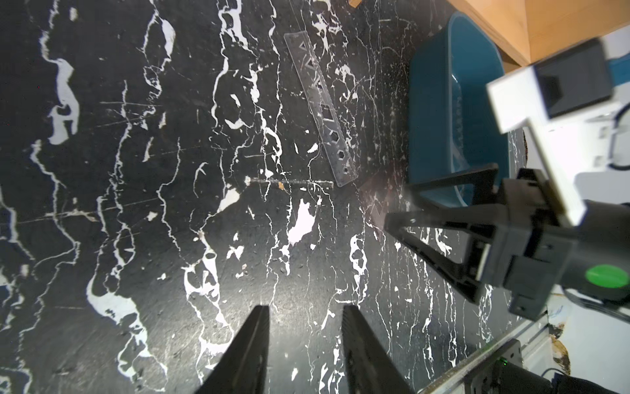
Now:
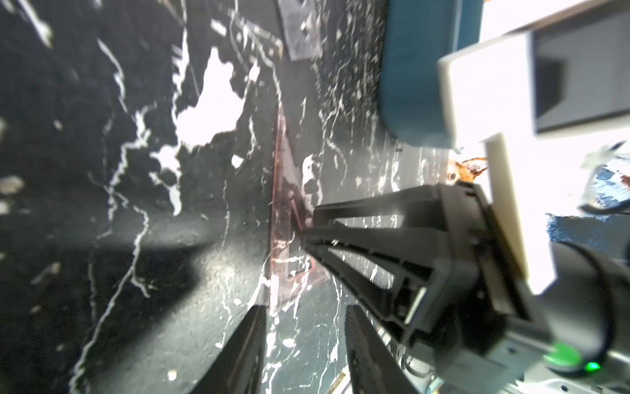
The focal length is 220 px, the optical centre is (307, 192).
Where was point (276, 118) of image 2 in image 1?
[331, 219]
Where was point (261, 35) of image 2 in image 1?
[321, 183]
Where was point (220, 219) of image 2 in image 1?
[306, 276]
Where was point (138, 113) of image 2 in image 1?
[275, 234]
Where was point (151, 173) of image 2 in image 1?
[279, 257]
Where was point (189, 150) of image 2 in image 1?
[292, 245]
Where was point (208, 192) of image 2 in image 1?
[300, 263]
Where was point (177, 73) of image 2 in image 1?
[288, 214]
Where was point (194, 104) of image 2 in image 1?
[294, 225]
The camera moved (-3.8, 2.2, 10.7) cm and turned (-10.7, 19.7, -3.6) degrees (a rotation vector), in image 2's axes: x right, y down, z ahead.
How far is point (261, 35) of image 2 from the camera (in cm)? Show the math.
Match in image 1: (321, 183)
Lens distortion: small, but non-square pixels can throw off triangulation
Depth by eye ~ 11.4 cm
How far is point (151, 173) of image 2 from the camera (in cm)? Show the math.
Match in image 1: (279, 257)
Lens distortion: small
Corrected for the turn = (279, 257) rotated by (10.7, -19.7, 3.6) degrees = (195, 214)
Disparity in x = 195 - 151 = 44 px
Pixels from centre = 195 - 307 = -112 px
Depth = (focal length * move right - pixels from centre * move ahead) / disparity = (220 * (-3.8) - (-112) * 10.7) / 44 = (-836 - (-1198.4)) / 44 = 362.4 / 44 = 8.2 cm
